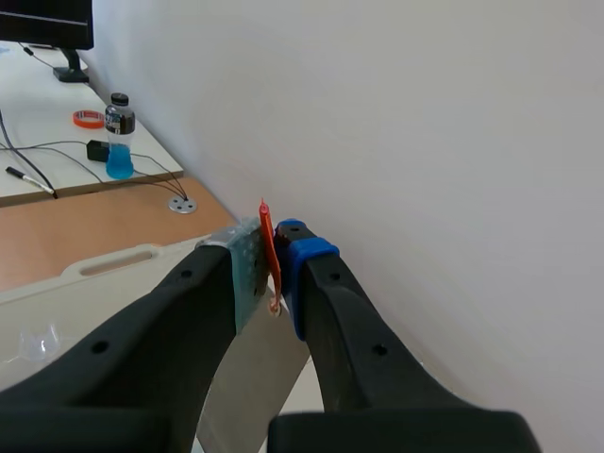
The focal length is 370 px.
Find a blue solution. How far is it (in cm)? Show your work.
Pixel: (120, 169)
Edge pixels: (119, 143), (119, 178)
Apparent size = 178 - 143 = 35 px
Actual size ≈ 9.4 cm
Distance = focal length · actual size / apparent size = 370 · 9.4 / 35 = 99.4 cm
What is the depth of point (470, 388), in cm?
62.7
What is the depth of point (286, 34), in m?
0.735
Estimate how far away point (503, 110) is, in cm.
49.7
